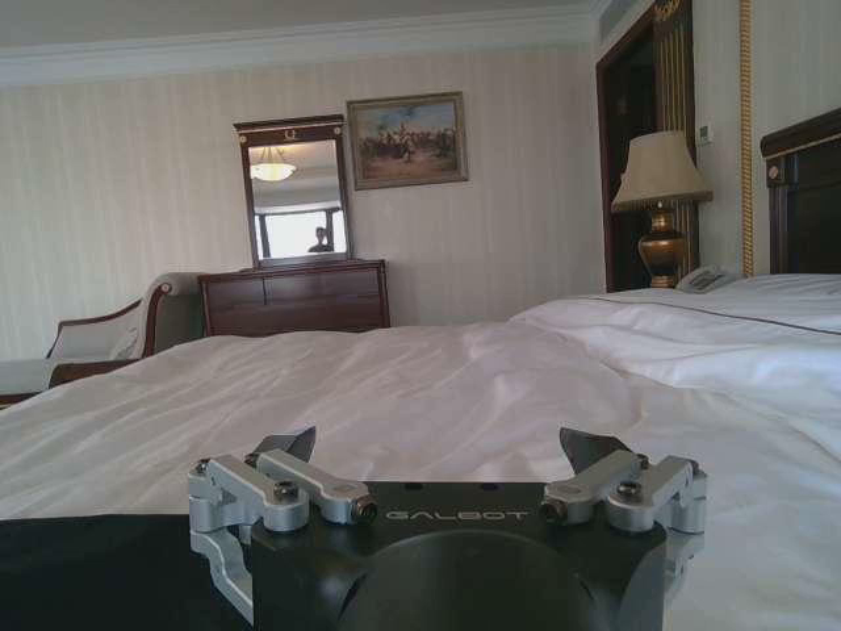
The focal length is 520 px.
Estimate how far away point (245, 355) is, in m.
1.320
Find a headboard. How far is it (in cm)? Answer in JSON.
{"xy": [802, 154], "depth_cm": 176.7}
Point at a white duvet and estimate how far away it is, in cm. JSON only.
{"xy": [655, 368], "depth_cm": 80.7}
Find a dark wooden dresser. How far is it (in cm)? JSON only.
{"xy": [319, 296], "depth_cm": 320.5}
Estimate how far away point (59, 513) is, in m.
0.453
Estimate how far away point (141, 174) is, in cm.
358.7
